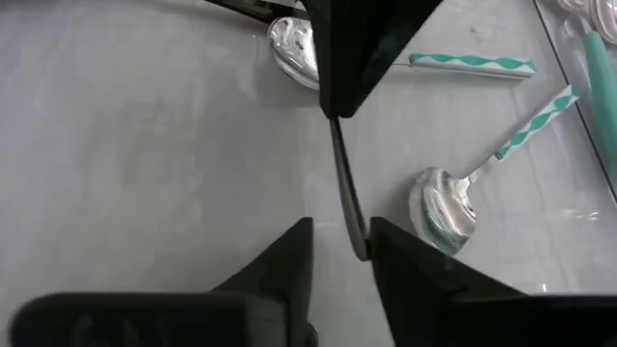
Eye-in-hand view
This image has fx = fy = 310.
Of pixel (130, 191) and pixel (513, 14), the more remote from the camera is pixel (513, 14).
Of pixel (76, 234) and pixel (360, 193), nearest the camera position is pixel (76, 234).
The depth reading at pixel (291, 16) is 5.9 inches.
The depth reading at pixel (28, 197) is 4.0 inches.
